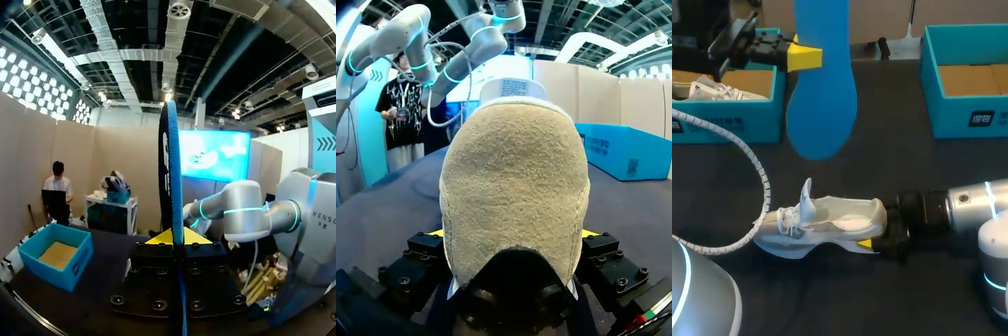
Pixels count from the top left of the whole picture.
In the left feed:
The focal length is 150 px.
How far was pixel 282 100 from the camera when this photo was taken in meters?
3.98

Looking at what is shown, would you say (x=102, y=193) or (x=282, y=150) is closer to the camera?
(x=102, y=193)

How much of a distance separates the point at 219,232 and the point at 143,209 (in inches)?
52.45

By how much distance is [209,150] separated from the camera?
6.020 ft

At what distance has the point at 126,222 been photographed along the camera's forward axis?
79.08 inches

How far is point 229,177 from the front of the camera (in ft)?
5.61

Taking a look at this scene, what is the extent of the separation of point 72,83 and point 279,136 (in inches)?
304.94

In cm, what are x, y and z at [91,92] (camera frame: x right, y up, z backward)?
(-367.4, 356.3, -564.9)

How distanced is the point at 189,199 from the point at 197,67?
4.48 meters

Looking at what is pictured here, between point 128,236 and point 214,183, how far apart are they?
4.948 feet

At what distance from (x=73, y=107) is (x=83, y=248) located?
6.87 metres

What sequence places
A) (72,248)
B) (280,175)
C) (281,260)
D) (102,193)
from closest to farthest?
(72,248), (281,260), (102,193), (280,175)

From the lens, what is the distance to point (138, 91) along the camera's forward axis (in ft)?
19.19

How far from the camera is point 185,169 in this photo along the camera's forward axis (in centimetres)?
206.6

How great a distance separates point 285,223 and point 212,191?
5.940 ft

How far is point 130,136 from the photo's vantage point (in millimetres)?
2517

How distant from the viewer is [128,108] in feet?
21.95

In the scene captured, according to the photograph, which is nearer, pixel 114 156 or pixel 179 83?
pixel 114 156

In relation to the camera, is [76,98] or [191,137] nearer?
[191,137]

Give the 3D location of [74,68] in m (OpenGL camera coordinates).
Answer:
(-3.388, 3.510, -3.553)

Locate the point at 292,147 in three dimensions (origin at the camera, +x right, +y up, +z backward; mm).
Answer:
(2536, 450, -2234)

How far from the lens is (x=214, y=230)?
210.8cm

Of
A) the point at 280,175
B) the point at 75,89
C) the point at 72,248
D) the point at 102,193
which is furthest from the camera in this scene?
the point at 75,89
